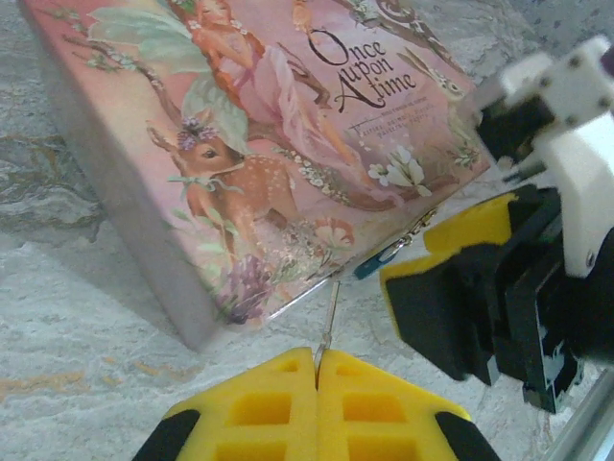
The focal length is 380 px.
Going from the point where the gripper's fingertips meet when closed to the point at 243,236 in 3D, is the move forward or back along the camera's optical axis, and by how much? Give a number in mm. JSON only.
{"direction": "forward", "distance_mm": 48}

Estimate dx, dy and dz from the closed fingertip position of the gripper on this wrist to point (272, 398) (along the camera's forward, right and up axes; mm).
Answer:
(-22, -9, 3)

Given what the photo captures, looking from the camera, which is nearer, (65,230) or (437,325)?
(437,325)

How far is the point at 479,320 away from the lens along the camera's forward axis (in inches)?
6.26

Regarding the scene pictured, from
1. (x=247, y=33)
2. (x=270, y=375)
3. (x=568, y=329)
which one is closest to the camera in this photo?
(x=270, y=375)

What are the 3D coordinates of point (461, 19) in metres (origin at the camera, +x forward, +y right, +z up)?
(0.515, 0.208, 0.292)

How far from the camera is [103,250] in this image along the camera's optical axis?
7.84 inches

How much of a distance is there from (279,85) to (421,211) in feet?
0.306

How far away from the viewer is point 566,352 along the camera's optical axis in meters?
0.146

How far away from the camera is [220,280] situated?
5.15 inches

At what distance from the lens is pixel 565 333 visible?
143 mm

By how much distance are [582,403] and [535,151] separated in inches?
11.01

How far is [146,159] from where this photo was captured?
137 mm

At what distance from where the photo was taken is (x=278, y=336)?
22.0 cm

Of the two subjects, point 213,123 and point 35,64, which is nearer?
point 213,123

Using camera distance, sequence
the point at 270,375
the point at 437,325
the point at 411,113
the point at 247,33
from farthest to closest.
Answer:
1. the point at 411,113
2. the point at 247,33
3. the point at 437,325
4. the point at 270,375

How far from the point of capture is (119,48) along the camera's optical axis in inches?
6.01

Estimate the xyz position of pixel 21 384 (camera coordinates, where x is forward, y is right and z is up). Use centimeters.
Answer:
(16.3, -12.7, -6.7)

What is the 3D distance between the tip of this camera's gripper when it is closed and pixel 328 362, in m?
0.013

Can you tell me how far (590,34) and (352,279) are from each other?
2.179 feet

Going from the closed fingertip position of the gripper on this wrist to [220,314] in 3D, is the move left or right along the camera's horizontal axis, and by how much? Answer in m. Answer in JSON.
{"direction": "left", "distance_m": 0.033}

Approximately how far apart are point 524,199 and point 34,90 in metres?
0.282

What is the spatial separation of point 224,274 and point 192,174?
41 millimetres

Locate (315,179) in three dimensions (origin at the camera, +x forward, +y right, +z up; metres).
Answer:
(0.168, 0.002, 0.023)

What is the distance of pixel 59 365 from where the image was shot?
17.1cm

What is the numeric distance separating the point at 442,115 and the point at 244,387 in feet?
0.693
